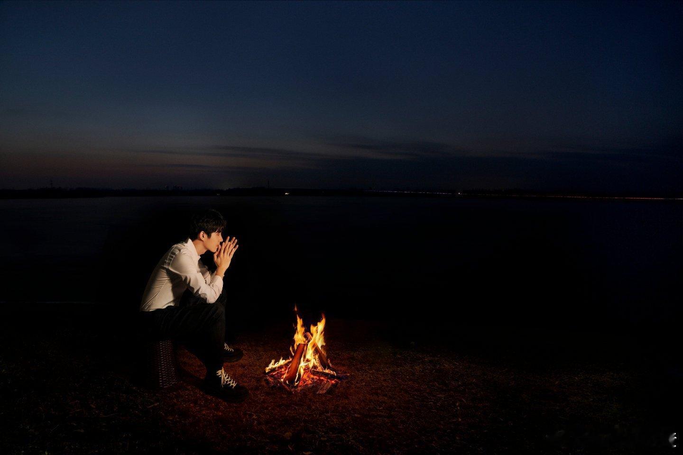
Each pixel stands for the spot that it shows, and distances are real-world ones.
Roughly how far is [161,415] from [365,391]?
2250 mm

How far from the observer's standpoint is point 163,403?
14.1 feet

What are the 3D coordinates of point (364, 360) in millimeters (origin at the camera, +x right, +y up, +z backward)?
(330, -1909, -5727)

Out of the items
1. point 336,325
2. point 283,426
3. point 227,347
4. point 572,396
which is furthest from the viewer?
point 336,325

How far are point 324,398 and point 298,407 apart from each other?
0.35 m

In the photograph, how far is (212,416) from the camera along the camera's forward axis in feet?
13.6

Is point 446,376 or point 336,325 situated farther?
point 336,325

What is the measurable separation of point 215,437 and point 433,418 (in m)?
2.24

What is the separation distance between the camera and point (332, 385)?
4.91 metres

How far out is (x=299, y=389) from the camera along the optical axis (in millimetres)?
4789

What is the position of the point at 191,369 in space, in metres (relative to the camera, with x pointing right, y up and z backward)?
(-1.96, -1.85, -5.20)

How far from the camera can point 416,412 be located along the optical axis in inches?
174

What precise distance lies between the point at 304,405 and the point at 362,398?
681 mm

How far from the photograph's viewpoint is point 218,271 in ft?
14.6

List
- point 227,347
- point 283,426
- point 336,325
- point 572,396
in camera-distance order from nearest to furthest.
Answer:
point 283,426
point 572,396
point 227,347
point 336,325

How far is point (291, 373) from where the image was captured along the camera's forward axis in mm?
4965

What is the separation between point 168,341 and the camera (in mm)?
4672

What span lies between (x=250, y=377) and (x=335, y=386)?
3.62 ft

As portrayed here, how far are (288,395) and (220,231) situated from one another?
6.86 ft

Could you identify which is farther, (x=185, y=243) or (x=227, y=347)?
(x=227, y=347)

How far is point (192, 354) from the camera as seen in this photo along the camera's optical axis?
5703mm

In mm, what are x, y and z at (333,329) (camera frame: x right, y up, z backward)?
(-138, -1793, -7035)

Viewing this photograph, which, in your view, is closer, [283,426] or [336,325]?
[283,426]
